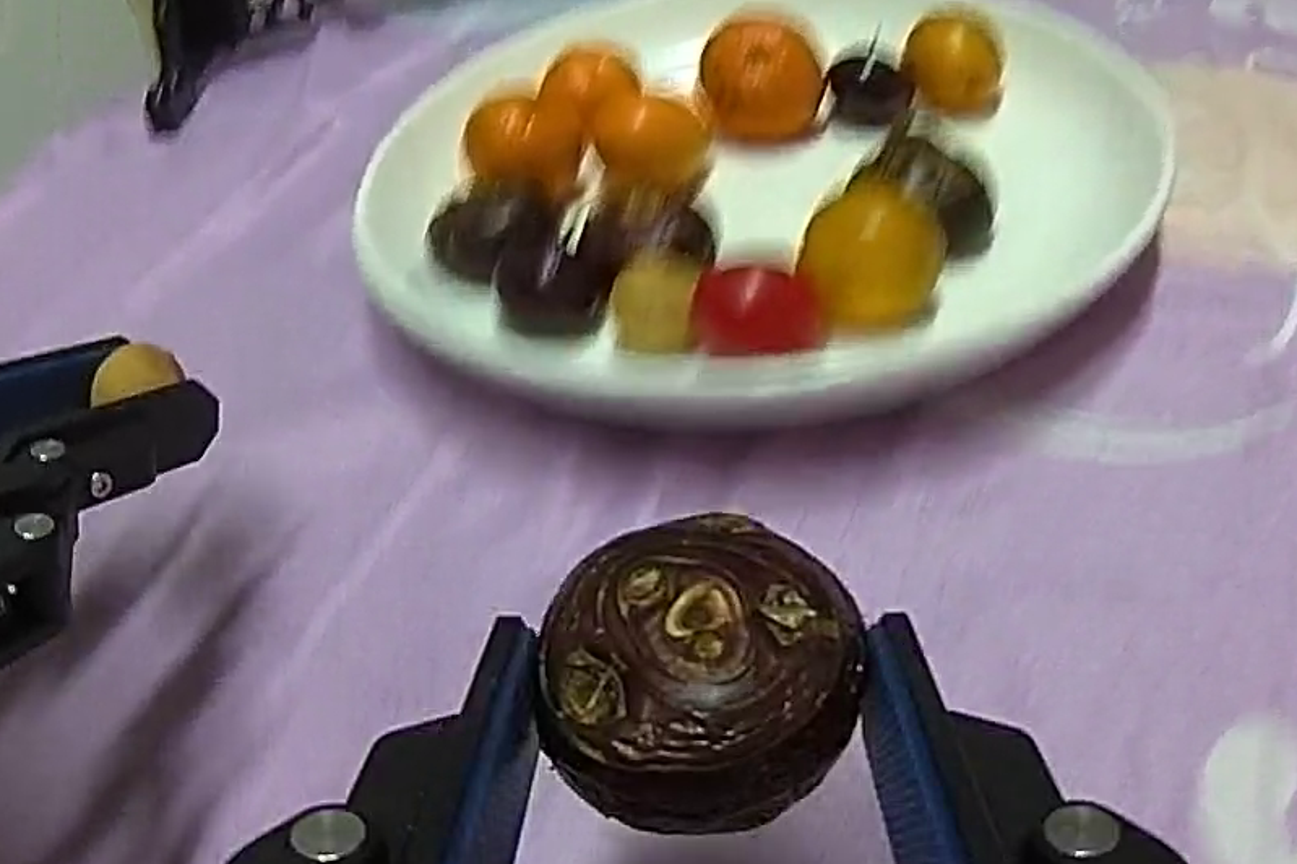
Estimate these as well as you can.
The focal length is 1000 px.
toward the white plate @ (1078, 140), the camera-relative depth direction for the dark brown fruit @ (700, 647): farther
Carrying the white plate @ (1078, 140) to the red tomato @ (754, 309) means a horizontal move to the left in the frame.
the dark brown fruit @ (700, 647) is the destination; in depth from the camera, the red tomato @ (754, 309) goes closer
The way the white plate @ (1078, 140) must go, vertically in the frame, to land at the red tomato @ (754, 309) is down.
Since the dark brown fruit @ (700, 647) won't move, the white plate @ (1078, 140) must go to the left in the image to meet it.
